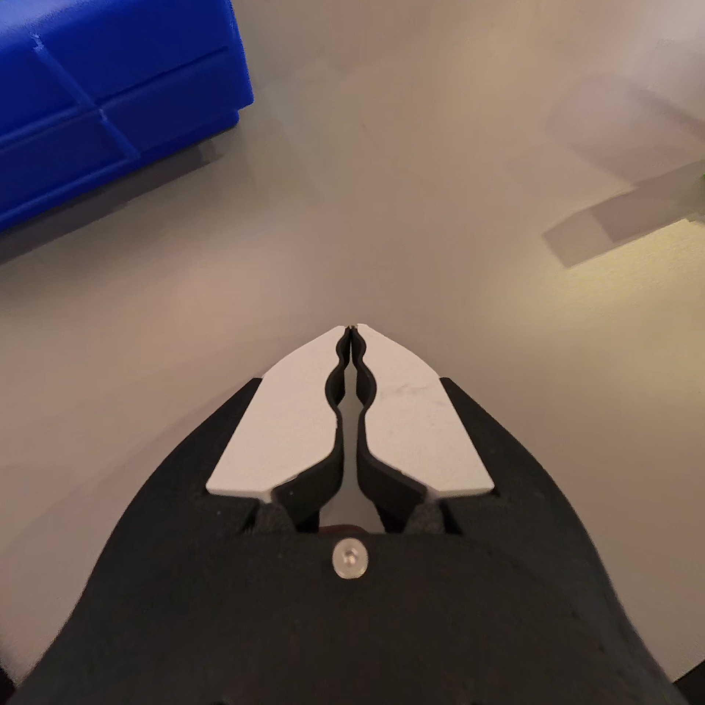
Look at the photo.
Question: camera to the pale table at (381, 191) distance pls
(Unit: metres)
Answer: 0.174 metres

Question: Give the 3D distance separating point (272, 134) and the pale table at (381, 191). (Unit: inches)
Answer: 2.9 inches

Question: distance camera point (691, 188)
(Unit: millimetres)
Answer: 184 millimetres

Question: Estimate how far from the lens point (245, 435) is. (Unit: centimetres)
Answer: 7.5 centimetres

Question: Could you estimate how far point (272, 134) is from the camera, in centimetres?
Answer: 17.4 centimetres

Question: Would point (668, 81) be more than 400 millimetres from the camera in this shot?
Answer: No

